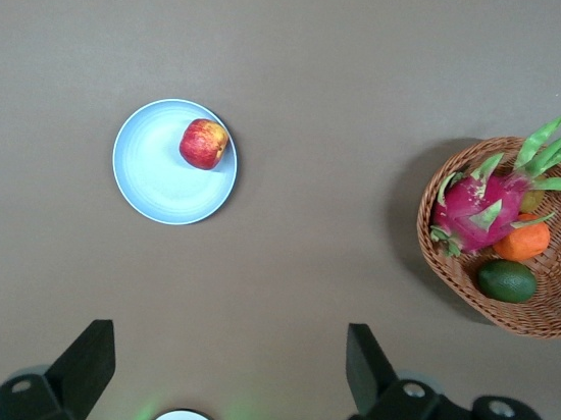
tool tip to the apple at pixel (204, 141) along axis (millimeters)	411
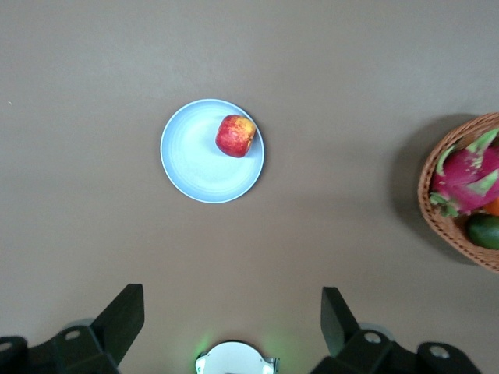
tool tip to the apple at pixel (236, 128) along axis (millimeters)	361
